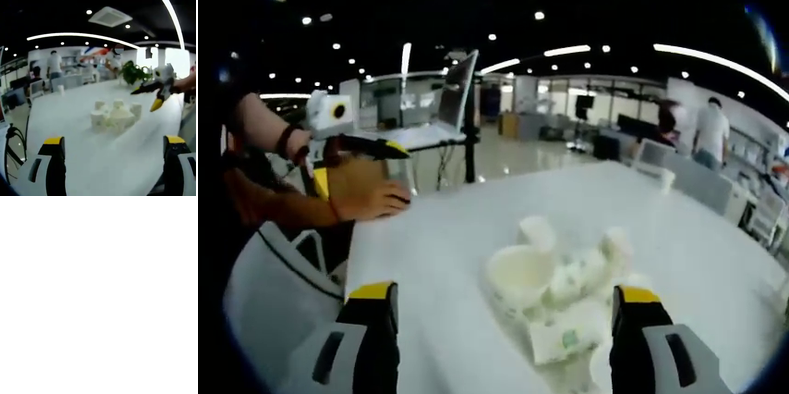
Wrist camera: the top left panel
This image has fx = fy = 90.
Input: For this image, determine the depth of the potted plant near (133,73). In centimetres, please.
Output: 81.7
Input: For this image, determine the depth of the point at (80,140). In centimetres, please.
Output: 30.7
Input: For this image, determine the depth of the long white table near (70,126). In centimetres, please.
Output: 39.2
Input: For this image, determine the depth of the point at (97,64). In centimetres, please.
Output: 421.4
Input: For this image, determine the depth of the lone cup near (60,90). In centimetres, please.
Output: 92.2
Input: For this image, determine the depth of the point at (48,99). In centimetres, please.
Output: 78.4
